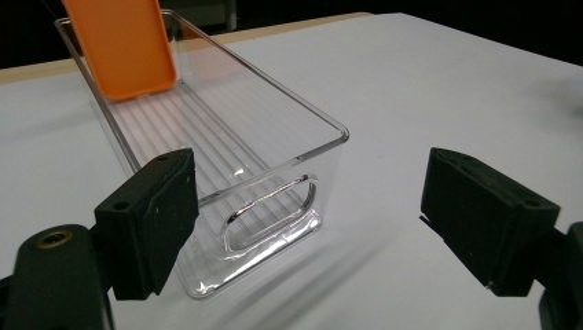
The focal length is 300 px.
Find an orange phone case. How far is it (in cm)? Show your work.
Pixel: (118, 25)
Opposite edges: (84, 52), (164, 32)
Apparent span = √((164 − 84)² + (52 − 32)²) = 82 px
Physical span ≈ 7.2 cm
Depth = focal length × physical span / apparent span = 300 × 7.2 / 82 = 26.3 cm
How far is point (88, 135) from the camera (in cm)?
25.1
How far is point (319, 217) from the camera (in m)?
0.192
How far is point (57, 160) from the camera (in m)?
0.225
